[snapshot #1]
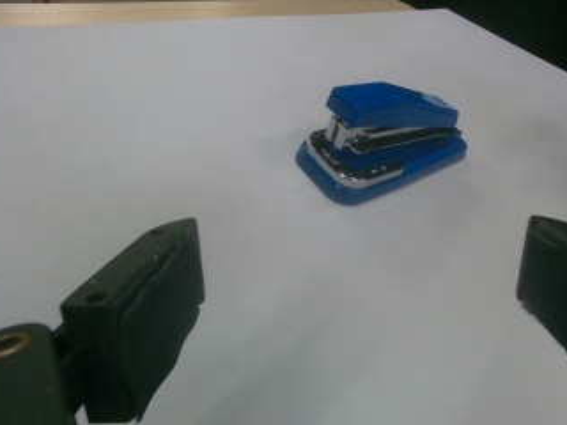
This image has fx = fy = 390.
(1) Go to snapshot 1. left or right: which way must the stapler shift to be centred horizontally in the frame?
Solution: left
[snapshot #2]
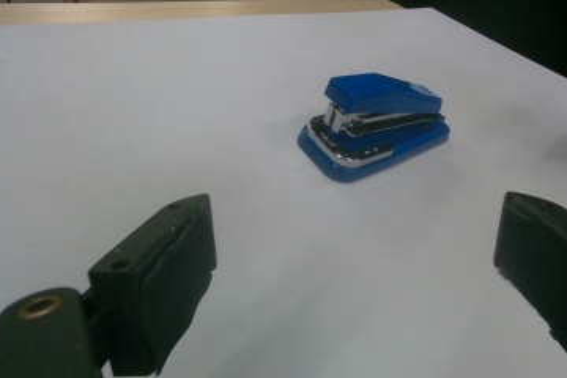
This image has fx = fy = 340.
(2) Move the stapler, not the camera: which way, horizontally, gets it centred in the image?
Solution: left
